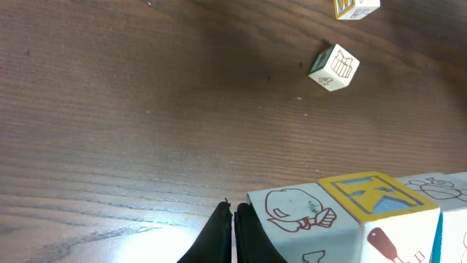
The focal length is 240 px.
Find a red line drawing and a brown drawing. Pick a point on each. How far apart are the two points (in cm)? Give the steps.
Red line drawing: at (440, 189), depth ≈ 10.2 cm
Brown drawing: at (295, 210), depth ≈ 8.8 cm
Gap in the image plane ≈ 6.7 cm
Depth gap = 10.2 - 8.8 = 1.4 cm
Distance = sqrt(gap in the image plane^2 + depth gap^2) = sqrt(6.7^2 + 1.4^2) = 6.8 cm
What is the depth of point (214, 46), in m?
0.220
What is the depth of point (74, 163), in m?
0.190
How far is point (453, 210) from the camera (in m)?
0.088
